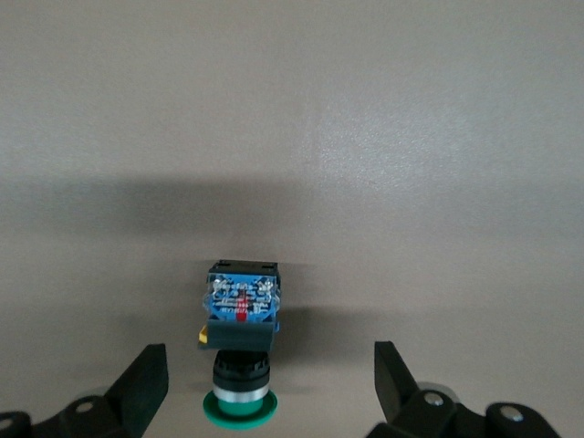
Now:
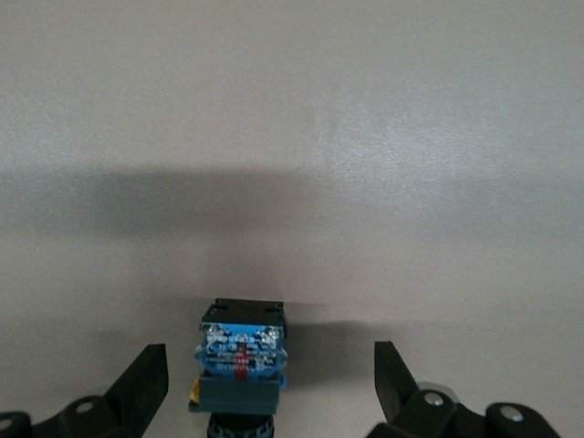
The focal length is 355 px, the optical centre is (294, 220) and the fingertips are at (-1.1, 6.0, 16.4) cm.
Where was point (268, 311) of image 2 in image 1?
[264, 267]
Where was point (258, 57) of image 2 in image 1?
[255, 58]
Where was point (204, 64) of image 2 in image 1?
[209, 64]
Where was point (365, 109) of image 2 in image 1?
[353, 110]
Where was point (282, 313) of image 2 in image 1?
[276, 270]
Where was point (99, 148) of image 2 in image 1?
[119, 154]
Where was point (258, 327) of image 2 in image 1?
[256, 277]
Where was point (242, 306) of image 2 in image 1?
[242, 264]
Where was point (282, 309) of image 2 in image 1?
[276, 268]
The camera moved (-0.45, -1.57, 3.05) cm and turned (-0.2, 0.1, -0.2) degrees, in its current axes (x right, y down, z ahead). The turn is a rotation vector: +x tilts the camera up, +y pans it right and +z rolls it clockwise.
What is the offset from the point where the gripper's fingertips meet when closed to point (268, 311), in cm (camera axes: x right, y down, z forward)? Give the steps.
Match in image 1: (264, 267)
Lens distortion: small
Without the rotation = (264, 267) rotated by (0.2, -0.1, 0.2) degrees = (263, 266)
Disparity in y = 266 - 311 = -45 px
Pixels from centre = 266 - 220 = 46 px
Depth = (focal length * move down - pixels from centre * move ahead) / disparity = (355 * (-1.57) - 46 * 3.05) / (-45) = (-557.35 - 140.3) / (-45) = -697.65 / (-45) = 15.5 cm
Right of the camera = (x - centre x) * depth / focal length = (268 - 294) * 15.5 / 355 = -1.1 cm
Down from the camera = (y - centre y) * depth / focal length = (311 - 220) * 15.5 / 355 = 4.0 cm
From the fingertips = (right, down, depth) - fingertips = (-1.1, 4.0, 15.5) - (-1.1, 6.0, 16.4) = (0.0, -2.0, -0.9) cm
Between the fingers? no
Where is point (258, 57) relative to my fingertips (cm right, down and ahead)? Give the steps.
Match in image 1: (255, 58)
Lens distortion: small
Without the rotation = (255, 58) rotated by (0.2, -0.1, 0.2) degrees = (255, 56)
Disparity in x = 255 - 258 = -3 px, too small to triangulate
Depth: about 15.0 cm
Right of the camera = (x - centre x) * depth / focal length = (258 - 294) * 15.0 / 355 = -1.5 cm
Down from the camera = (y - centre y) * depth / focal length = (57 - 220) * 15.0 / 355 = -6.9 cm
From the fingertips = (right, down, depth) - fingertips = (-1.5, -6.9, 15.0) - (-1.1, 6.0, 16.4) = (-0.4, -12.9, -1.4) cm
Between the fingers? no
